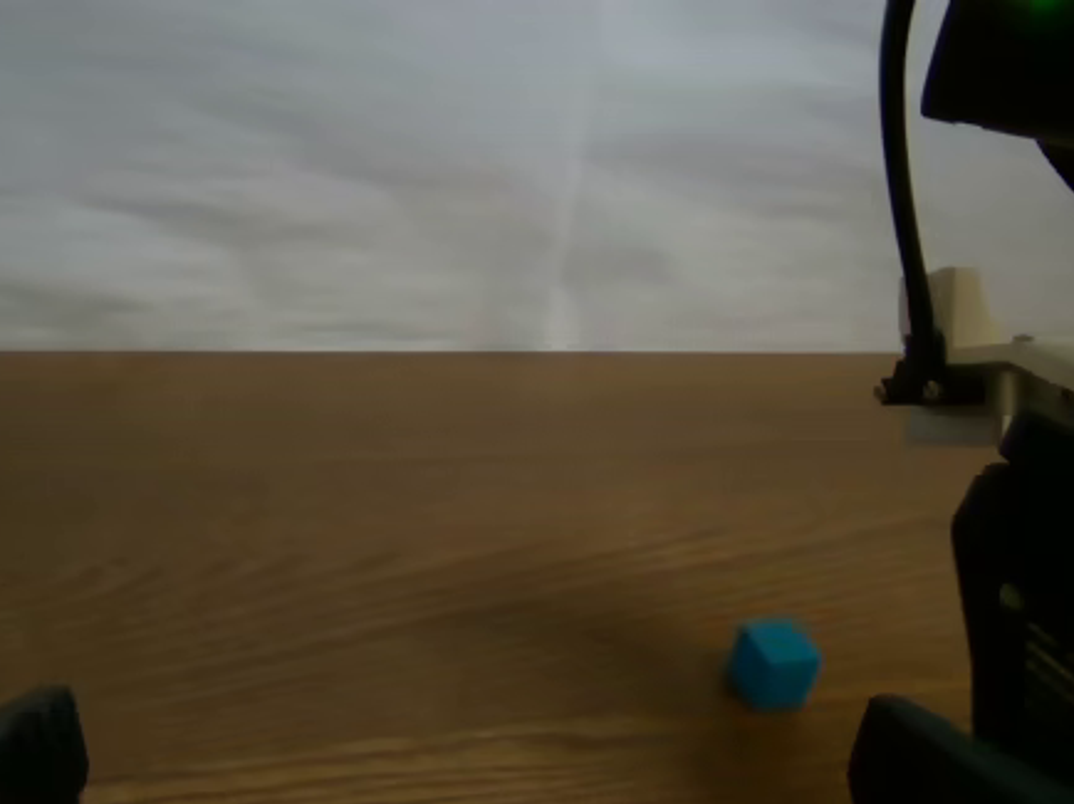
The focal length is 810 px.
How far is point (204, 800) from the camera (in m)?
0.284
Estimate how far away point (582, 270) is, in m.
0.653
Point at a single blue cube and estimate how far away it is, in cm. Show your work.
Position in the image: (773, 664)
Edge pixels: (726, 665), (820, 665)
Size in the image = 820 − 726 = 94 px
Physical size ≈ 3.9 cm
Depth = focal length × physical size / size in the image = 810 × 3.9 / 94 = 33.6 cm
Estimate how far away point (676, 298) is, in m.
0.684
